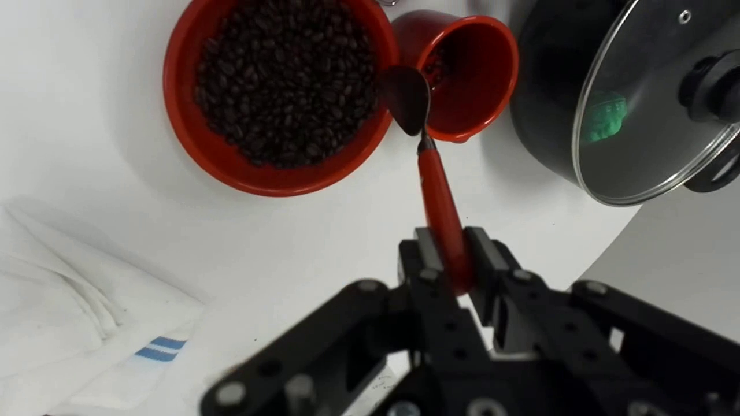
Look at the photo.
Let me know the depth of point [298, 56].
I'd say 12.6 inches.
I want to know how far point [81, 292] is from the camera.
Its depth is about 13.5 inches.
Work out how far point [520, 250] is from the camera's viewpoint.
Looks like 22.7 inches.
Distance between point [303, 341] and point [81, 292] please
Roughly 12.9 inches.
